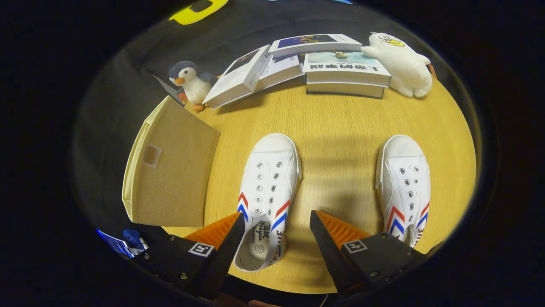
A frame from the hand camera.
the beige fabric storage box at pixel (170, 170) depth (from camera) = 20.0 cm
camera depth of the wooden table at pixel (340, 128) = 22.4 cm
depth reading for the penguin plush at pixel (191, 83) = 33.0 cm
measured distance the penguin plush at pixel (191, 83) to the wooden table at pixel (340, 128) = 46.2 cm
